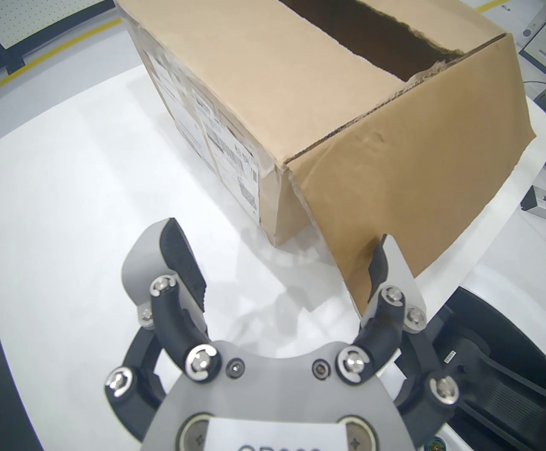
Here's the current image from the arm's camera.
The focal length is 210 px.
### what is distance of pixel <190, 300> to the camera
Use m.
About 0.087 meters.

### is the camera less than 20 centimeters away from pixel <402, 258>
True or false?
true

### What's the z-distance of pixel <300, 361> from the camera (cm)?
Somewhere near 6.0 centimeters.

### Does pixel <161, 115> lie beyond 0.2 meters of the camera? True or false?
true

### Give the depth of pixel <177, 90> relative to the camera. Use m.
The depth is 0.171 meters.

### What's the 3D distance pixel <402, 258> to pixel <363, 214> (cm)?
Looks like 3.2 centimeters.

